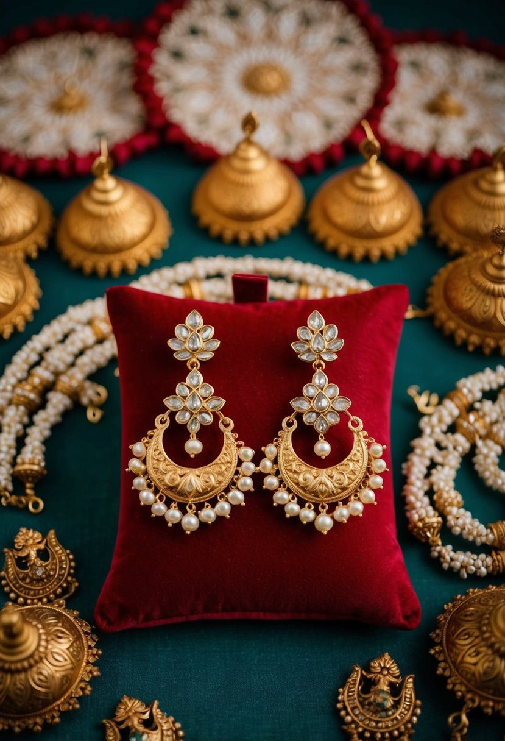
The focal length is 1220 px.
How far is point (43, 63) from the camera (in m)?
0.571
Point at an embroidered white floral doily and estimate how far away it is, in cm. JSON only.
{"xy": [446, 92], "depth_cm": 55.8}
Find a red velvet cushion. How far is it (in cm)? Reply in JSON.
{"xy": [257, 409], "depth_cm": 42.5}
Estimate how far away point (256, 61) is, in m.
0.569
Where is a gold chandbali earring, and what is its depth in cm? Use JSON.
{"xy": [321, 418], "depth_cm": 41.9}
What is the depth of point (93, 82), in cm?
57.0
